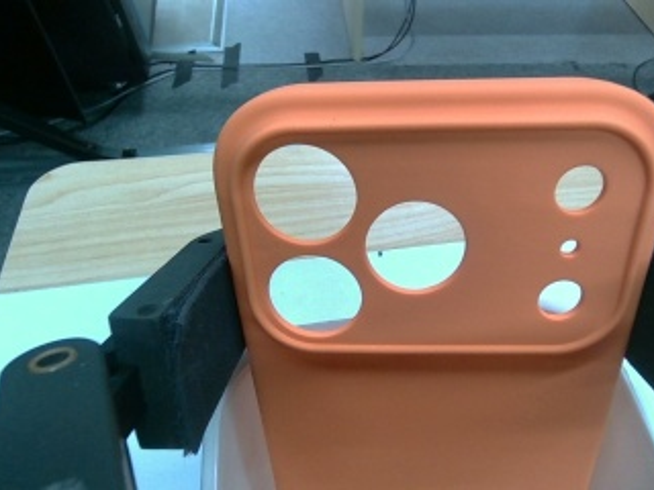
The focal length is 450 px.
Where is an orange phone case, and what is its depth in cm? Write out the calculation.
Location: (448, 393)
Opposite edges: (236, 283), (642, 283)
Span in pixels = 642 - 236 = 406 px
True span ≈ 7.0 cm
Distance from the camera = focal length × true span / span in pixels = 450 × 7.0 / 406 = 7.8 cm
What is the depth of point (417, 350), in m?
0.08
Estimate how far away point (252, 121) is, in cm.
6.5
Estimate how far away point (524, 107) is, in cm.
6.2
